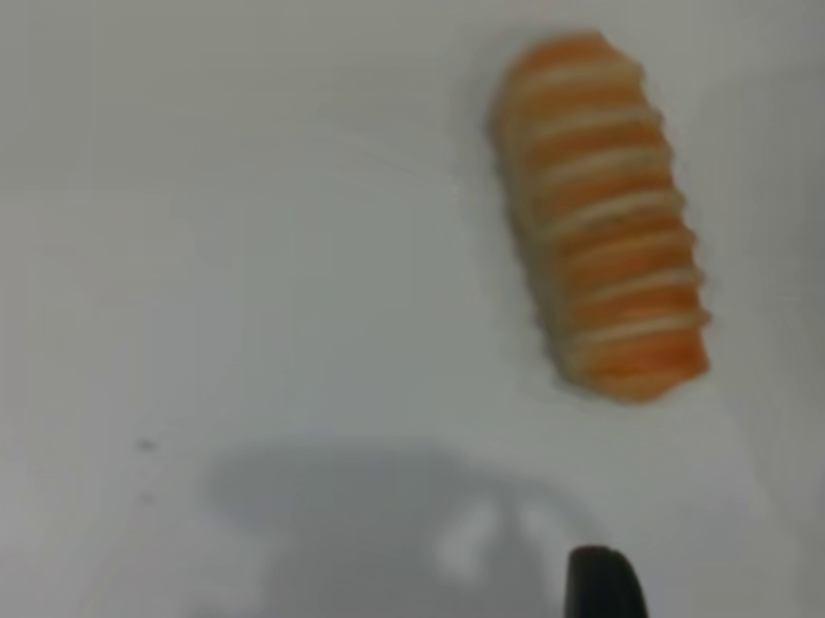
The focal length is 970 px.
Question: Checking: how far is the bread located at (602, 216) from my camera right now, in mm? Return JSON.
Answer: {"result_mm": 366}

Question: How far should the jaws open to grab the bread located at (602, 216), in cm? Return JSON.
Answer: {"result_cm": 6.8}

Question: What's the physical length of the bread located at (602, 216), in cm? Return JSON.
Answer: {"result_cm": 14.8}

